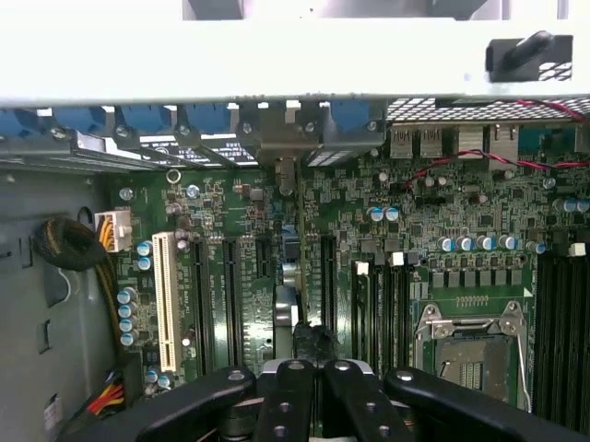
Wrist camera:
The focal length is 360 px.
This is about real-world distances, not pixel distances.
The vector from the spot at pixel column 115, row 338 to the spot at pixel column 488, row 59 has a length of 244 mm.
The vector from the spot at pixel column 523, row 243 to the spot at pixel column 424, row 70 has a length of 205 mm.
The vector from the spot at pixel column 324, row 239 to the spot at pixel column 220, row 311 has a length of 82 mm.
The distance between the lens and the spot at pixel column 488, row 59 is 79 mm.
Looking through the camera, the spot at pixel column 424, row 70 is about 78 mm away.
